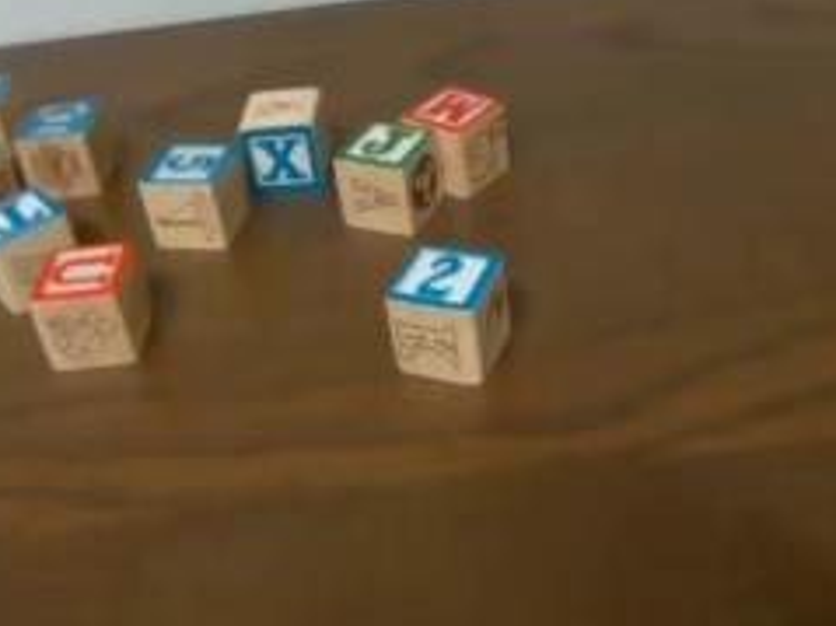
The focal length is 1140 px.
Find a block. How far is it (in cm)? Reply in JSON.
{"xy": [445, 292], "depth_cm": 34.4}
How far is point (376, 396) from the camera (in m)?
0.354
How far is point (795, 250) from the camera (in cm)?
39.2
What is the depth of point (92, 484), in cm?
33.5
